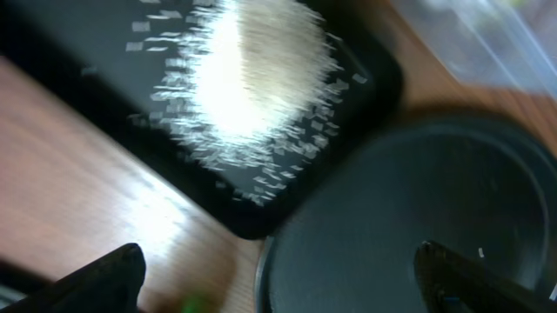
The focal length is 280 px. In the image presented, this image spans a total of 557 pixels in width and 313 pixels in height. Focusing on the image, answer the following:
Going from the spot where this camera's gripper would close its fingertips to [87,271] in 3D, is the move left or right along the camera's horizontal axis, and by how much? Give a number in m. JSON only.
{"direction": "left", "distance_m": 0.048}

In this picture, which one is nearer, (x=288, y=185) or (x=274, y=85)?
(x=274, y=85)

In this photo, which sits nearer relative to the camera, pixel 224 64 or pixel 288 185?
pixel 224 64

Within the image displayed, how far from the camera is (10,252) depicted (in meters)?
0.252

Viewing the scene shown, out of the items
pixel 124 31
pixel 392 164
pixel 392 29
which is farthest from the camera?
pixel 392 164

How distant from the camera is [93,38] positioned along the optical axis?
0.215 meters

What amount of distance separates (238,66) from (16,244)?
0.253 m

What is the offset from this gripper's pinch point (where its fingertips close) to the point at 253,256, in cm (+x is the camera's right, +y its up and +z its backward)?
(-2.8, -6.9, -19.5)

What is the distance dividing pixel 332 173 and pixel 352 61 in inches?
4.01

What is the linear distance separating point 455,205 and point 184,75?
300 mm

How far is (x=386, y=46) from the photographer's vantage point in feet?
0.815

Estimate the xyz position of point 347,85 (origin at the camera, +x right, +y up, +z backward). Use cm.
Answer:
(5.9, 6.4, -25.3)

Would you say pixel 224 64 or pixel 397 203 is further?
pixel 397 203

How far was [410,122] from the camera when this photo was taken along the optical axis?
27.0 cm

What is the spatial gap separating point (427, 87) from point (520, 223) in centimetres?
20.5

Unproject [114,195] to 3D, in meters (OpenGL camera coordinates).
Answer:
(-0.150, -0.034, -0.252)

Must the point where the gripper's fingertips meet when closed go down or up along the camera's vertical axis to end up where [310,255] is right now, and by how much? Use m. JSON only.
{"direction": "down", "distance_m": 0.068}

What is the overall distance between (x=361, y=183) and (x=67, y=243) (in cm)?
28.2

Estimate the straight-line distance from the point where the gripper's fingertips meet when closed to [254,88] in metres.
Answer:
0.175

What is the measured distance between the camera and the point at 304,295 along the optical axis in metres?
0.307

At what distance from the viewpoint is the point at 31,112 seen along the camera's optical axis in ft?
0.734

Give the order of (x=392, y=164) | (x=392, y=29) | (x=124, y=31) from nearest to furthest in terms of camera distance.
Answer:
(x=124, y=31) < (x=392, y=29) < (x=392, y=164)

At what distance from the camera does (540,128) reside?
29.5cm

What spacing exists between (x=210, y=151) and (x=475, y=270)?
0.710 ft

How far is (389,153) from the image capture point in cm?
27.5

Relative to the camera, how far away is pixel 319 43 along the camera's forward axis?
0.240 meters

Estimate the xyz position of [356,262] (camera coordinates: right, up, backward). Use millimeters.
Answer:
(80, -114, -305)
